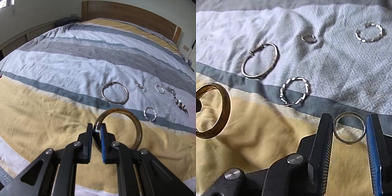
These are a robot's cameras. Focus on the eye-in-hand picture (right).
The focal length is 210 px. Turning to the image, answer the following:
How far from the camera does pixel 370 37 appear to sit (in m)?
0.261

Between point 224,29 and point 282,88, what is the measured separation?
0.295 meters

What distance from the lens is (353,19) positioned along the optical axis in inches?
11.56

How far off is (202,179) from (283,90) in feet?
0.560

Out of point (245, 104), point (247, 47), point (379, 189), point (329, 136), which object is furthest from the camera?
point (247, 47)

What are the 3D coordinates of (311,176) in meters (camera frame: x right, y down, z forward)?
(0.005, 0.031, 0.078)

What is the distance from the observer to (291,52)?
30.4cm

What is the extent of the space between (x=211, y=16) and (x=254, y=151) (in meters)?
0.494

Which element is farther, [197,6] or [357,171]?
[197,6]

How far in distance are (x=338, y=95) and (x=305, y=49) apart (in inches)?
4.02

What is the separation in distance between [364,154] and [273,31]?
271 millimetres

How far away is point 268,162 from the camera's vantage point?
0.217m

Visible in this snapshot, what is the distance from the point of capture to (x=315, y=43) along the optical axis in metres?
0.298

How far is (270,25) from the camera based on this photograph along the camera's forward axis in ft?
1.242

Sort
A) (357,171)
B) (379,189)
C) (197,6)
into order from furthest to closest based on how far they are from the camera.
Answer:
(197,6), (357,171), (379,189)

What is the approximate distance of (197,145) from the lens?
28.3 cm

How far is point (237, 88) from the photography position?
320mm

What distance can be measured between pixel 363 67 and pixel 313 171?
189 millimetres

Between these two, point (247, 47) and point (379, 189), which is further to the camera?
point (247, 47)

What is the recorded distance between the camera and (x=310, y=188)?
73mm

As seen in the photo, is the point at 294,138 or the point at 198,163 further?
the point at 198,163

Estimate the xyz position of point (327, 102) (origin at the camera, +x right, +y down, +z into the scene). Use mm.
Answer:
(38, 6, 231)

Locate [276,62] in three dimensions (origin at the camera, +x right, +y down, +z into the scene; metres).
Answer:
(-0.028, -0.053, 0.312)
